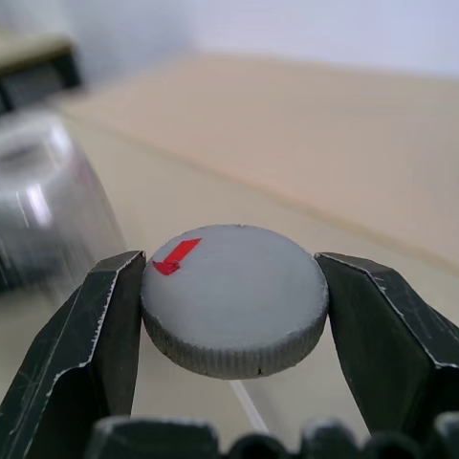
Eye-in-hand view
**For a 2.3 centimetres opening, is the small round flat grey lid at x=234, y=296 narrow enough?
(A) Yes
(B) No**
B

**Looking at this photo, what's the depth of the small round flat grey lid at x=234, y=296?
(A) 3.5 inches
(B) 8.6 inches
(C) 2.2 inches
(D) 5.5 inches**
A

